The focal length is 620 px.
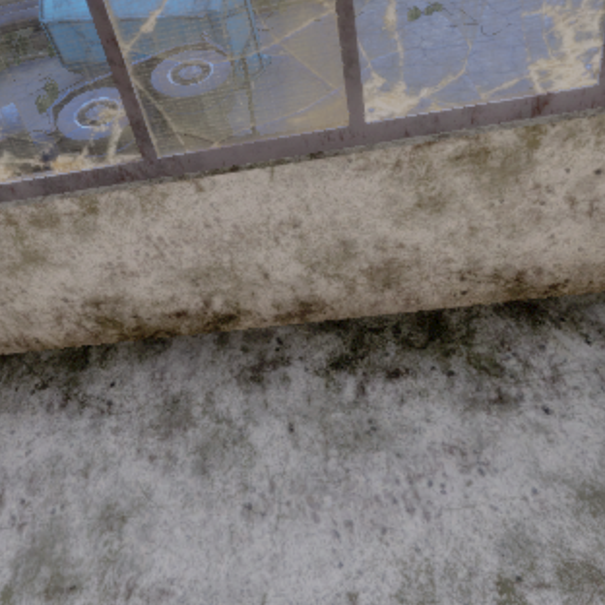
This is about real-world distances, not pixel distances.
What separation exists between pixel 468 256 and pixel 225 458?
3.77 ft

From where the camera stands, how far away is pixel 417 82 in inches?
512

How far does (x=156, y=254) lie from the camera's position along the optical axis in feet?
7.72

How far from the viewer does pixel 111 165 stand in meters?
2.07

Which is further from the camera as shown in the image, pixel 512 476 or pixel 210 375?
pixel 210 375

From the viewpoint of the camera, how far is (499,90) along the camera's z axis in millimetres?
12266

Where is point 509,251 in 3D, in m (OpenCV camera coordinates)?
(0.73, -0.21, 2.42)

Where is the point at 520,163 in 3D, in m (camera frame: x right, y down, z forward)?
(0.70, -0.47, 2.14)

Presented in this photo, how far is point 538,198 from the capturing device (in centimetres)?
225

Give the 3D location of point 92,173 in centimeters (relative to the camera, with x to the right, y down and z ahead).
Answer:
(-75, -46, 209)

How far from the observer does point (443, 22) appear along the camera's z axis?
14770mm

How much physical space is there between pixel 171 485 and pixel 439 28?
14758mm

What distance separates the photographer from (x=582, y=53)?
1280 centimetres

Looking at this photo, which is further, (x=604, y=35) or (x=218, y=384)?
(x=218, y=384)

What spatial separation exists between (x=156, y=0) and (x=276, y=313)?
12752mm

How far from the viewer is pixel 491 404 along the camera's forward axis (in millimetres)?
2329

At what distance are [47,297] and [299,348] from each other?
1064 millimetres

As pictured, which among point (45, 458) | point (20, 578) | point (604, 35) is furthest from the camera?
point (45, 458)

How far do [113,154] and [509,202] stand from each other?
7317 millimetres

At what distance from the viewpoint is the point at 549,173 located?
85.6 inches

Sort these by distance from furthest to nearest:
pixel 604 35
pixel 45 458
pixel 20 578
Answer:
pixel 45 458, pixel 20 578, pixel 604 35

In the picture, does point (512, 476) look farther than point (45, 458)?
No

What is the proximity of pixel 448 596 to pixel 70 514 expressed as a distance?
4.01 ft
